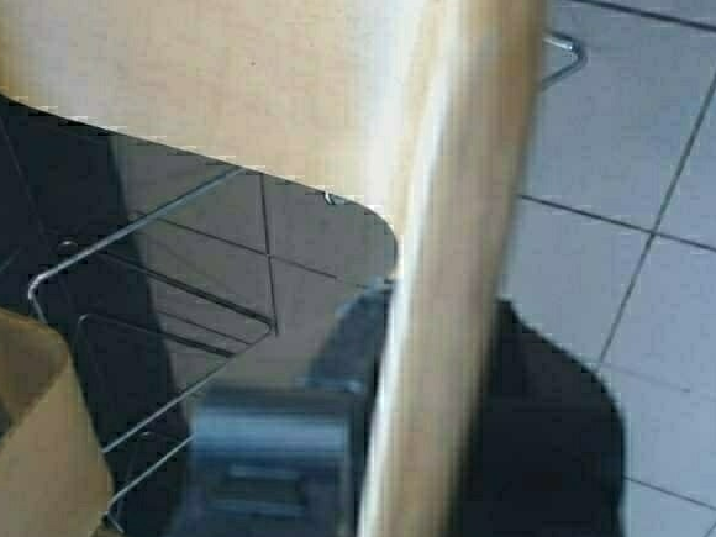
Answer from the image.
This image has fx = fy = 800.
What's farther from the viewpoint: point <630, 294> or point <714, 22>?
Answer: Point <630, 294>
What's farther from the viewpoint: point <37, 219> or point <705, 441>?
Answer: Point <37, 219>
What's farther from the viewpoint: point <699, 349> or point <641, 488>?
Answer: Point <641, 488>
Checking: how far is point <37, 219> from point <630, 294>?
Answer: 1.07 m
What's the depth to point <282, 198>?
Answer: 1.23 m
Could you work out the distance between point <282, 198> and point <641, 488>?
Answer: 0.82 m
